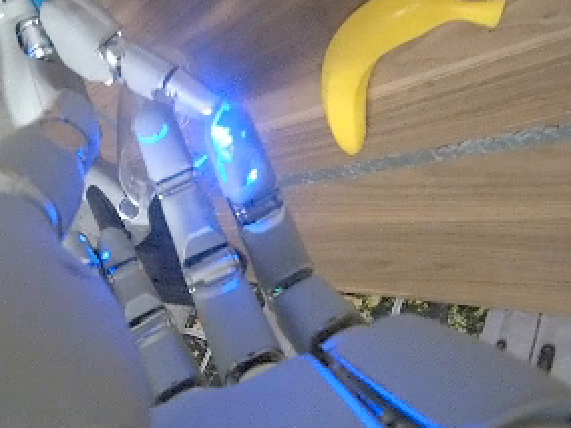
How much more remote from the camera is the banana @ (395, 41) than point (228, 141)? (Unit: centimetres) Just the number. 22.9
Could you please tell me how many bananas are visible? There is one banana.
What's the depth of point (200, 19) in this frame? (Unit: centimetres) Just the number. 44.7
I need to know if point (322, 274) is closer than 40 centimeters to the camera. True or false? false
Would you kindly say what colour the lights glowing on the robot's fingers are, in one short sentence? The lights on the fingers are blue.
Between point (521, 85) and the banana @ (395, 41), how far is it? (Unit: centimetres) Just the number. 9.7
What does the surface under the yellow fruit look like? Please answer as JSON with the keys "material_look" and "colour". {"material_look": "wood grain", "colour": "brown"}
